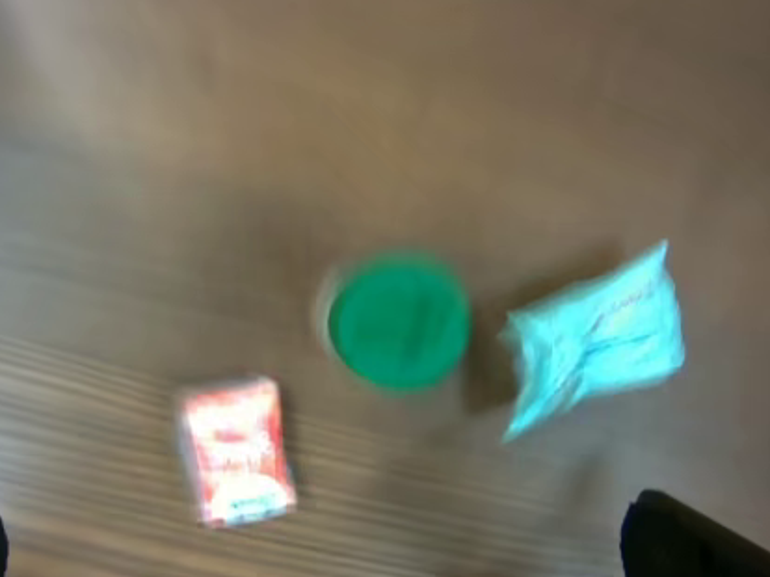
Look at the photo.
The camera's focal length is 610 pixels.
Laying a cloth over one half of the frame, left or right, which half leaves the teal packet at pixel x=596, y=341 covered? Return JSON. Answer: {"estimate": "right"}
Would pulling the teal packet at pixel x=596, y=341 to the right bring it closer to the centre of the photo? Return JSON. Answer: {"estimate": "no"}
